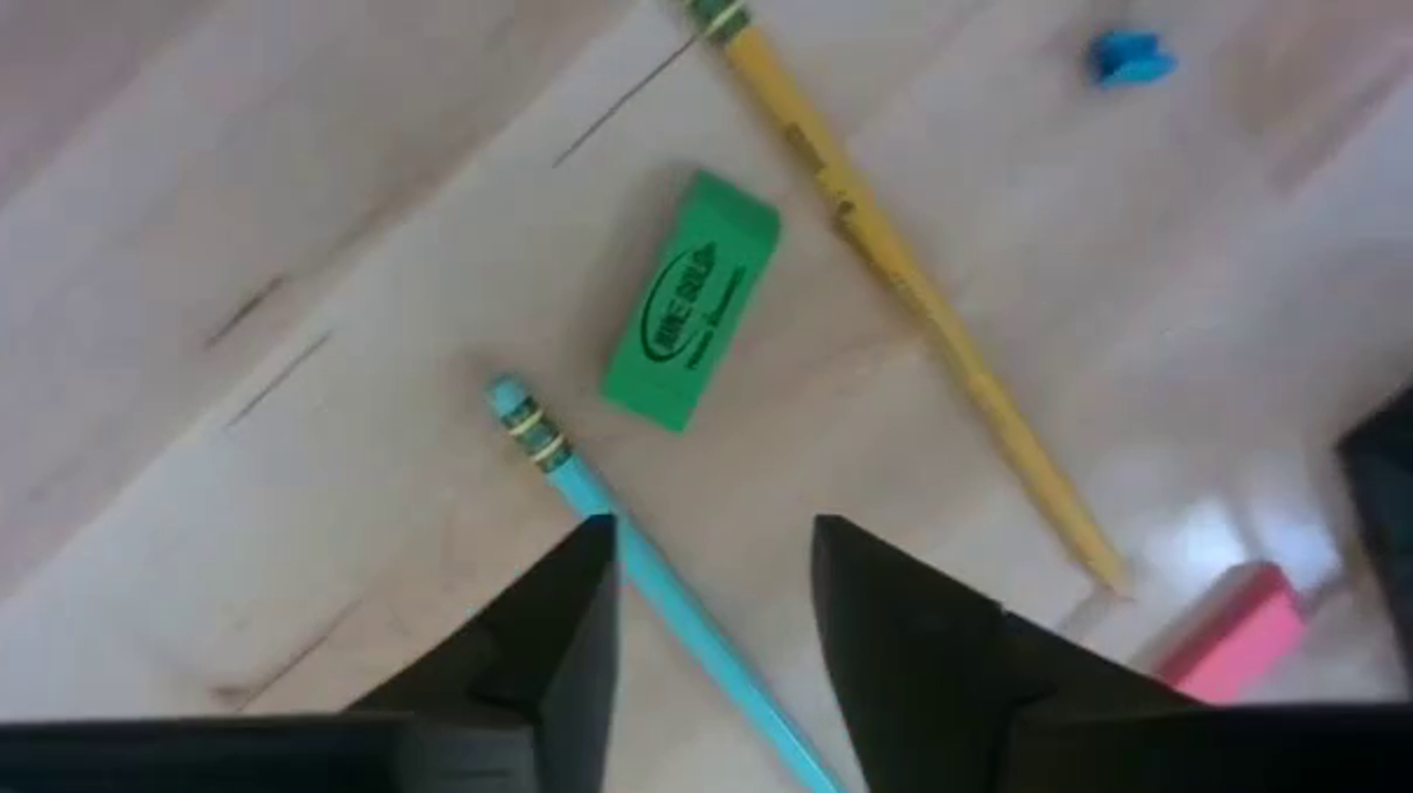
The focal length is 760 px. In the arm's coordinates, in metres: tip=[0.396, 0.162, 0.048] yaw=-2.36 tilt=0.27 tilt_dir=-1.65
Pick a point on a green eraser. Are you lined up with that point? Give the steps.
Green eraser: pixel (688, 333)
Where the gripper would land: (657, 458)
Gap right in the picture ≈ 0.006 m
Gap up in the picture ≈ 0.027 m
Picture right, in the arm's axes = (cos(yaw), sin(yaw)) = (cos(-2.36), sin(-2.36)) = (-0.710, -0.704)
Picture up, in the arm's axes = (-sin(yaw), cos(yaw)) = (0.704, -0.710)
Move = gap right * picture right + gap up * picture up = 0.006 * (-0.710, -0.704) + 0.027 * (0.704, -0.710) = (0.015, -0.023) m
New position = tip + move = (0.396, 0.162) + (0.015, -0.023) = (0.411, 0.139) m
Distance to move = sqrt(0.015^2 + (-0.023)^2) = 0.027 m
Lined up (within 0.02 m)? 0.027 >= 0.02, so no
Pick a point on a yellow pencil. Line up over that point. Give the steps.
Yellow pencil: pixel (911, 281)
Where the gripper would land: (657, 458)
Gap right in the picture ≈ 0.056 m
Gap up in the picture ≈ 0.038 m
Picture right, in the arm's axes = (cos(yaw), sin(yaw)) = (cos(-2.36), sin(-2.36)) = (-0.710, -0.704)
Picture up, in the arm's axes = (-sin(yaw), cos(yaw)) = (0.704, -0.710)
Move = gap right * picture right + gap up * picture up = 0.056 * (-0.710, -0.704) + 0.038 * (0.704, -0.710) = (-0.013, -0.066) m
New position = tip + move = (0.396, 0.162) + (-0.013, -0.066) = (0.383, 0.096) m
Distance to move = sqrt((-0.013)^2 + (-0.066)^2) = 0.067 m
Lined up before the move (within 0.02 m)? 0.067 >= 0.02, so no
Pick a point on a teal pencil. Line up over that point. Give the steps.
Teal pencil: pixel (665, 595)
Where the gripper would land: (657, 458)
Gap right in the picture ≈ 0.002 m
Gap up in the picture ≈ -0.030 m
Picture right, in the arm's axes = (cos(yaw), sin(yaw)) = (cos(-2.36), sin(-2.36)) = (-0.710, -0.704)
Picture up, in the arm's axes = (-sin(yaw), cos(yaw)) = (0.704, -0.710)
Move = gap right * picture right + gap up * picture up = 0.002 * (-0.710, -0.704) + (-0.030) * (0.704, -0.710) = (-0.023, 0.020) m
New position = tip + move = (0.396, 0.162) + (-0.023, 0.020) = (0.373, 0.182) m
Distance to move = sqrt((-0.023)^2 + 0.020^2) = 0.030 m
Lined up before the move (within 0.02 m)? 0.030 >= 0.02, so no
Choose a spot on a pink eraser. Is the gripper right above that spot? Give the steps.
Pink eraser: pixel (1227, 632)
Where the gripper would land: (657, 458)
Gap right in the picture ≈ 0.159 m
Gap up in the picture ≈ -0.056 m
Picture right, in the arm's axes = (cos(yaw), sin(yaw)) = (cos(-2.36), sin(-2.36)) = (-0.710, -0.704)
Picture up, in the arm's axes = (-sin(yaw), cos(yaw)) = (0.704, -0.710)
Move = gap right * picture right + gap up * picture up = 0.159 * (-0.710, -0.704) + (-0.056) * (0.704, -0.710) = (-0.152, -0.072) m
New position = tip + move = (0.396, 0.162) + (-0.152, -0.072) = (0.244, 0.090) m
Distance to move = sqrt((-0.152)^2 + (-0.072)^2) = 0.168 m
Lined up (within 0.02 m)? 0.168 >= 0.02, so no
